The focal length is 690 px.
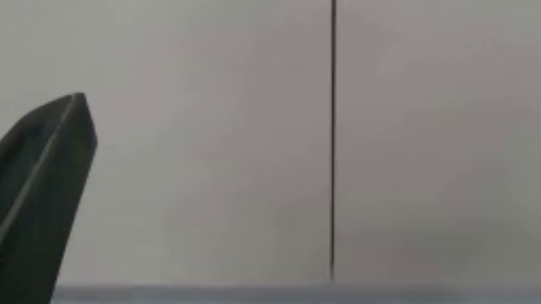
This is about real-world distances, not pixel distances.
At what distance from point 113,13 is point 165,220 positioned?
9.37 inches

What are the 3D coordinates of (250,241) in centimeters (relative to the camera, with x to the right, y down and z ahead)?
(-2.1, 8.9, 68.9)

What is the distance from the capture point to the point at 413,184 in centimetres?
62.3

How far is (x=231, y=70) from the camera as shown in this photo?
0.53 m

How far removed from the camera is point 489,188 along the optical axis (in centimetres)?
62.2

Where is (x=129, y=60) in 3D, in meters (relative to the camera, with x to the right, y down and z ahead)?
(-0.107, -0.070, 0.523)

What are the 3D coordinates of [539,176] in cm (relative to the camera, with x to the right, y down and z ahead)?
(24.1, 2.2, 60.8)

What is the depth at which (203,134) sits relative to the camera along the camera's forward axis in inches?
22.83

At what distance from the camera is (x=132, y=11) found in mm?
491

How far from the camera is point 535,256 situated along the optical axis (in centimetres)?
69.9

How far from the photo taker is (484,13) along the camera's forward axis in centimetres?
48.3

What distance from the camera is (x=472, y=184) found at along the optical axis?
620 millimetres

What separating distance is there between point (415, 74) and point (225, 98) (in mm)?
150

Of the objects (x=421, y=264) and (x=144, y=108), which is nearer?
(x=144, y=108)

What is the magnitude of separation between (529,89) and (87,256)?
1.496 ft

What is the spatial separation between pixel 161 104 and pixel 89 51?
7.1 centimetres

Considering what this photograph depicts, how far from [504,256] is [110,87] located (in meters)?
0.43

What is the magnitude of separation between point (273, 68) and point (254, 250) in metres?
0.24

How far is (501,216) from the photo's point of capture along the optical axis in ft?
2.14

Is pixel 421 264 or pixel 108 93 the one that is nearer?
pixel 108 93
